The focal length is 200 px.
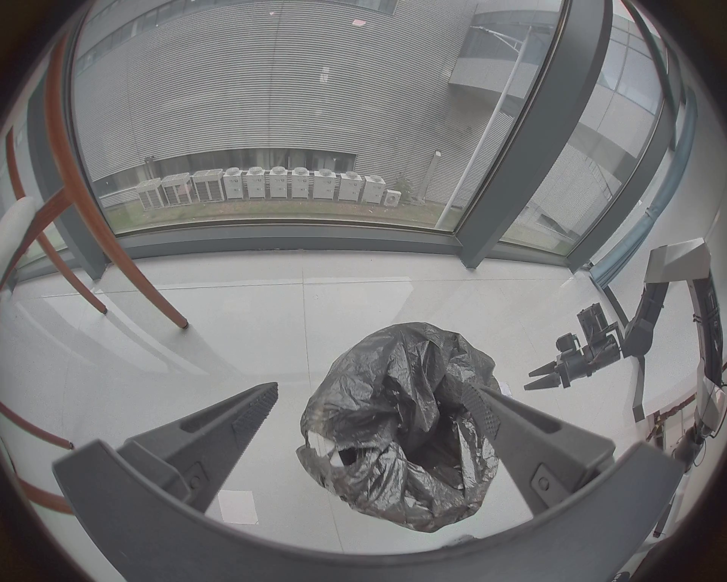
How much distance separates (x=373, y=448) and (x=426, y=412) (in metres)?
0.07

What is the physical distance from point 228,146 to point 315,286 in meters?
0.44

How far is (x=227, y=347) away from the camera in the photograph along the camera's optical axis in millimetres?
375

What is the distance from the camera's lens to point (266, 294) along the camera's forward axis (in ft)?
1.57

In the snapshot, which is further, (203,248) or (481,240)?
(481,240)

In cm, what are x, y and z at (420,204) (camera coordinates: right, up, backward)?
(19.9, 30.7, -64.3)

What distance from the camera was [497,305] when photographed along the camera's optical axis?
66.1cm

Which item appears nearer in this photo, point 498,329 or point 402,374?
point 402,374

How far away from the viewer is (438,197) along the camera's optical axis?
631 mm

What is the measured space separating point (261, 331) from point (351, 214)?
1.488 feet

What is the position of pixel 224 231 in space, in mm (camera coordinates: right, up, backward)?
(-422, 184, -509)

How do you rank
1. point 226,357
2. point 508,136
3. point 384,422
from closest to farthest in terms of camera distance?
point 384,422
point 226,357
point 508,136

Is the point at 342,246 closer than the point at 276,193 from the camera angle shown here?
No

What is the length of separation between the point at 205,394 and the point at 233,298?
0.24 m

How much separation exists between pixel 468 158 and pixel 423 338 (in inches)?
24.88

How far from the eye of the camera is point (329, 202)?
576 mm

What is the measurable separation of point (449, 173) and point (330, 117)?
407mm

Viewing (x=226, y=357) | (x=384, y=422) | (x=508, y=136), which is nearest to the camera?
(x=384, y=422)

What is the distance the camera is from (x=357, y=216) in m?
0.64

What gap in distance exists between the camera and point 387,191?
1.905ft

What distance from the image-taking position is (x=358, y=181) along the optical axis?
0.54m

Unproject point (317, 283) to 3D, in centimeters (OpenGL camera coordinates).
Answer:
(-12.6, 2.4, -54.0)

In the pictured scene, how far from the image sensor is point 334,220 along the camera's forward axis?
63.1cm
